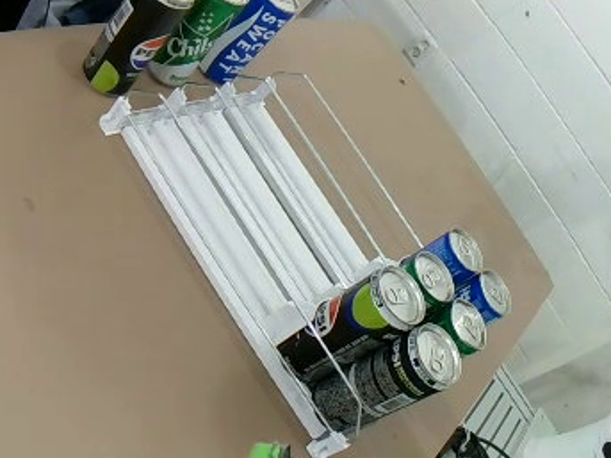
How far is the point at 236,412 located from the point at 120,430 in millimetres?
110

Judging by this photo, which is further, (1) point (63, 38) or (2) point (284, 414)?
(1) point (63, 38)

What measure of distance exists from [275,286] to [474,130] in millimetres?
1660

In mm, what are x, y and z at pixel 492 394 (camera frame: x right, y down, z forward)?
(314, 281, 1038)

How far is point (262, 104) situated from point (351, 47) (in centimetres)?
32.5

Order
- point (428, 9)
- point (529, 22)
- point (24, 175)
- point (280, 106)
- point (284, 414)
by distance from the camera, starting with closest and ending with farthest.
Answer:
1. point (24, 175)
2. point (284, 414)
3. point (280, 106)
4. point (529, 22)
5. point (428, 9)

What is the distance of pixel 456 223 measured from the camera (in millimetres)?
959

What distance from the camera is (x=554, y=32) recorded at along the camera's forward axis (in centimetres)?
188.6

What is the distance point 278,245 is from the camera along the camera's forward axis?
65.6cm

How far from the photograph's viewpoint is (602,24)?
179.4cm

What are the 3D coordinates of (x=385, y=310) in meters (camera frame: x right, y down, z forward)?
(0.061, 0.063, 0.491)

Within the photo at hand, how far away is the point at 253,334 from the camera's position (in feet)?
1.89

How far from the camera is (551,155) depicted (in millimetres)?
1979

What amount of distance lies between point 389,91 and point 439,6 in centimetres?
123.0

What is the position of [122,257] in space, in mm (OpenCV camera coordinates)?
(-156, 23, 535)

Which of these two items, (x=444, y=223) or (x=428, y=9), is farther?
(x=428, y=9)

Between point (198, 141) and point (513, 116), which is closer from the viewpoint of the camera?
point (198, 141)

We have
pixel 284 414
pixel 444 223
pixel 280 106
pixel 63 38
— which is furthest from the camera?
pixel 444 223

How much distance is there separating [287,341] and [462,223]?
1.602ft

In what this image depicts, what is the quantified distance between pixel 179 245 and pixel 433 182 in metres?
0.51

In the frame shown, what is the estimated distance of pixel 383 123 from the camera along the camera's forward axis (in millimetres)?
962

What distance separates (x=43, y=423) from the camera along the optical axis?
16.40 inches

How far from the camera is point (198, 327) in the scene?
0.55m
